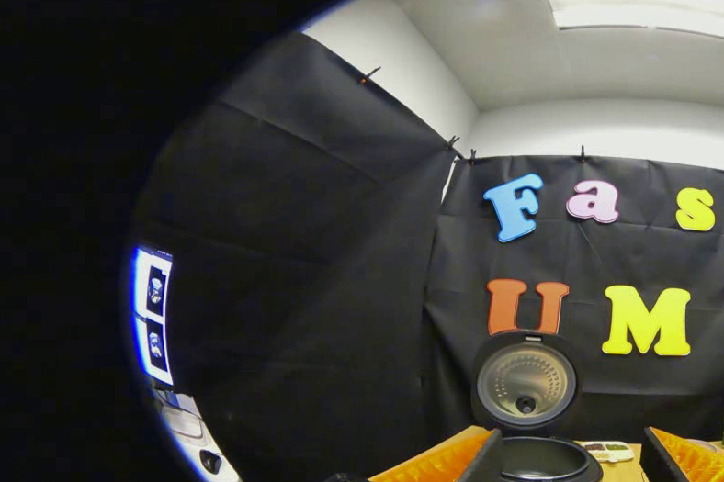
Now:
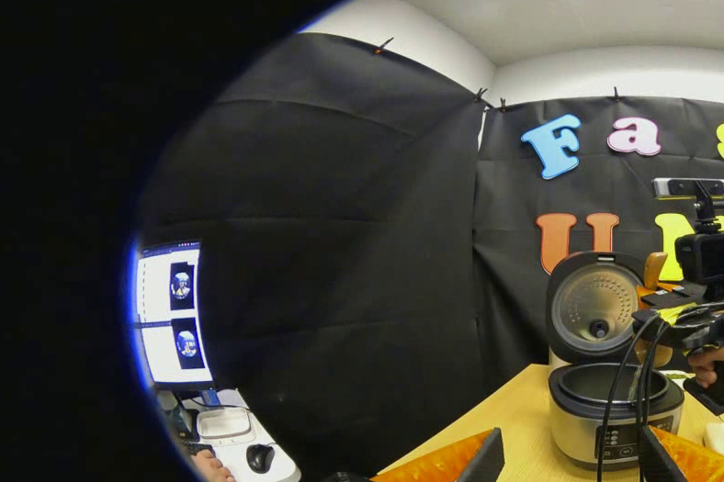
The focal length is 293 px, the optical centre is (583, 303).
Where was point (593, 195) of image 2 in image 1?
[545, 262]
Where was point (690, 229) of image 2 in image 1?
[640, 302]
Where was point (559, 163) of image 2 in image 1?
[517, 226]
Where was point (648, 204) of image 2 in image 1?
[599, 274]
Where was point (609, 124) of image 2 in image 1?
[571, 187]
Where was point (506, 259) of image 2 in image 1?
[454, 321]
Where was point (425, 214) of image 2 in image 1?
[380, 265]
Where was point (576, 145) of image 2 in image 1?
[535, 208]
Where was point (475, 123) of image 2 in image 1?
[442, 174]
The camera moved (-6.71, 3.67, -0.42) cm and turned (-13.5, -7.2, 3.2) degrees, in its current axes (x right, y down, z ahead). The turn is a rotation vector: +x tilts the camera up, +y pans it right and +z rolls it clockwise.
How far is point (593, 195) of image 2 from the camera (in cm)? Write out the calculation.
Match in image 1: (545, 262)
Lens distortion: too large to triangulate
Depth by eye ≈ 111.8 cm
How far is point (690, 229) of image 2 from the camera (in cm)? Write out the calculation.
Match in image 1: (640, 302)
Lens distortion: too large to triangulate
Depth by eye ≈ 107.9 cm
